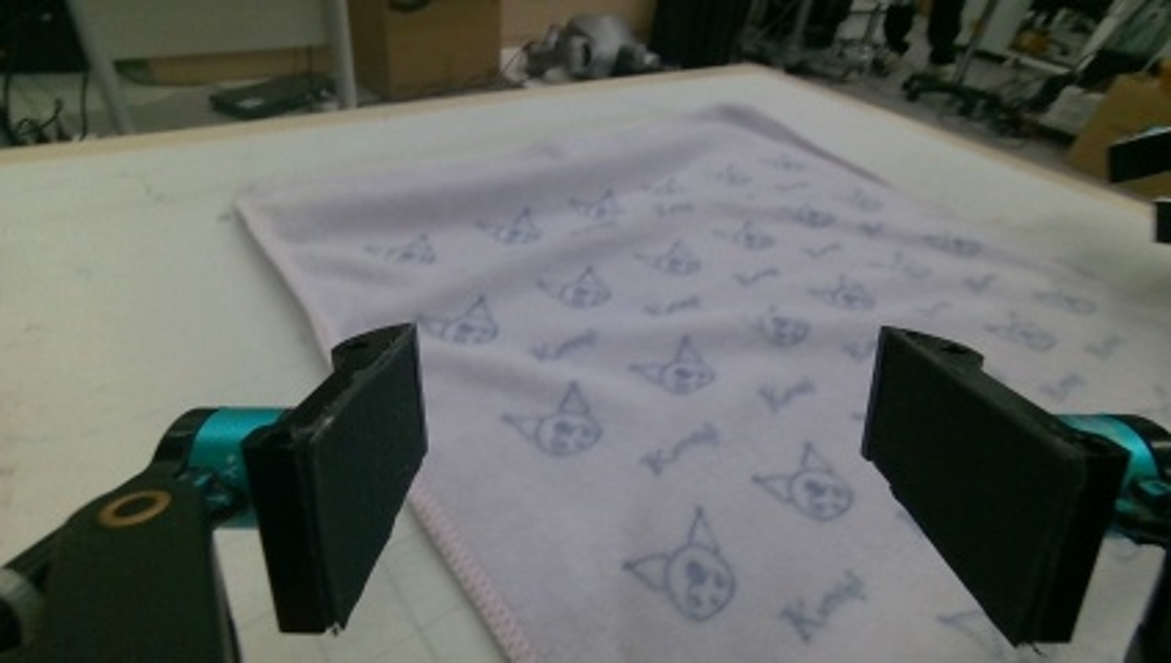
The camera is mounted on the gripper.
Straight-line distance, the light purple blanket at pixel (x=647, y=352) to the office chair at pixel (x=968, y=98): 3752 mm.
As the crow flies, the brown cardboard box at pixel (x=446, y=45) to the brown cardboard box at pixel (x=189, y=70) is 878 mm.
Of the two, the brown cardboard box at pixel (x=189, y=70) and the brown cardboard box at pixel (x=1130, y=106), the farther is the brown cardboard box at pixel (x=1130, y=106).
